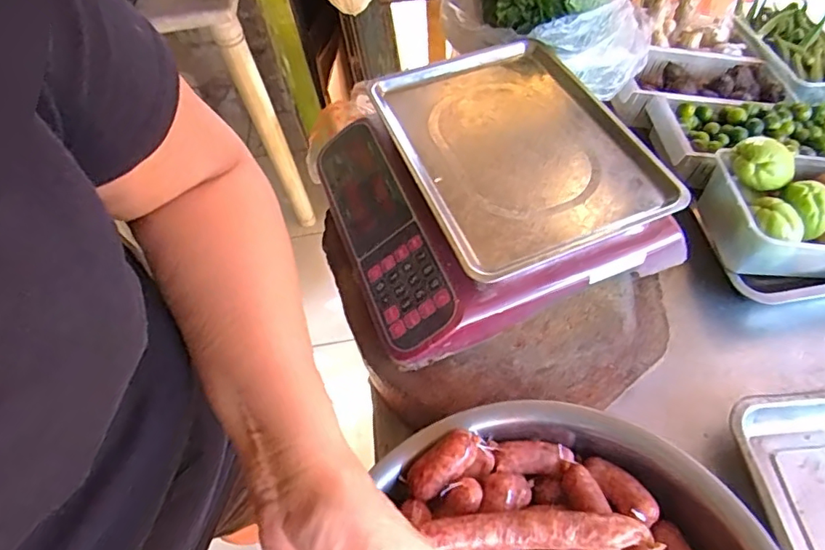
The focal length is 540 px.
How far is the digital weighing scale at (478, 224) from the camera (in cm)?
60.5
